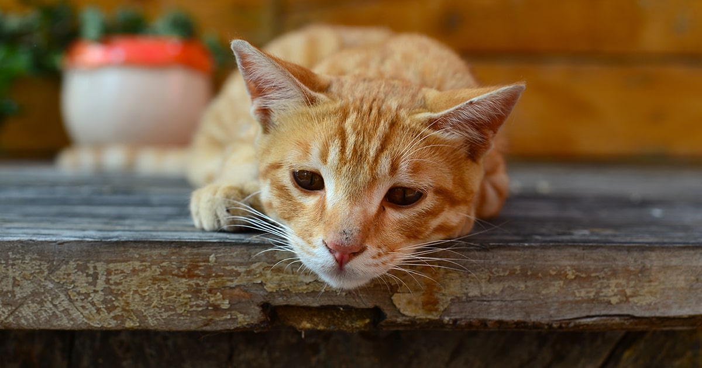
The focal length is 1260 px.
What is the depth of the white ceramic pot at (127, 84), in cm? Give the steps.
Edges: (61, 90), (212, 90)
Physical span ≈ 10.9 cm
Span in pixels = 212 - 61 = 151 px
Depth = focal length * physical span / span in pixels = 1260 * 10.9 / 151 = 91.0 cm
